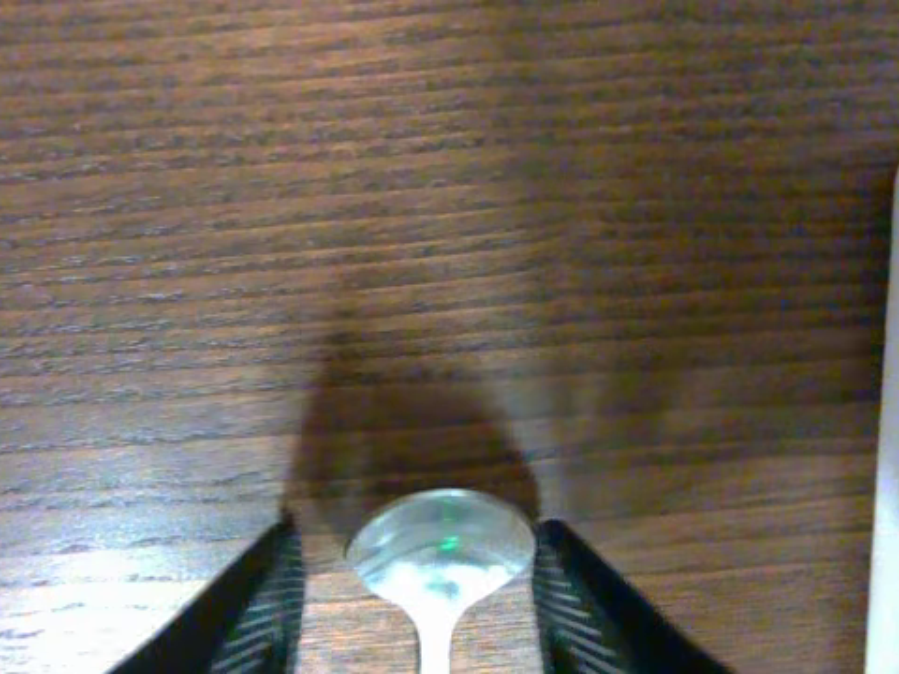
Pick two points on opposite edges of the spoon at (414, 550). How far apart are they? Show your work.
True size ≈ 2.1 cm
Endpoints: (372, 519), (480, 599)
Size in pixels = √((480 − 372)² + (599 − 519)²) = 134 px
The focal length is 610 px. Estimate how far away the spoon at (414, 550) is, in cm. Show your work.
Distance = focal length × true size ÷ size in pixels = 610 × 2.1 ÷ 134 = 9.6 cm
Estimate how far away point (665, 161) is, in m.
0.080
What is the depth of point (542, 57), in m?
0.076
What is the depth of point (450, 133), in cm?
7.8
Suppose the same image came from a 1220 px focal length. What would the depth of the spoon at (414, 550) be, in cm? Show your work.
Distance = focal length × true size ÷ size in pixels = 1220 × 2.1 ÷ 134 = 19.1 cm
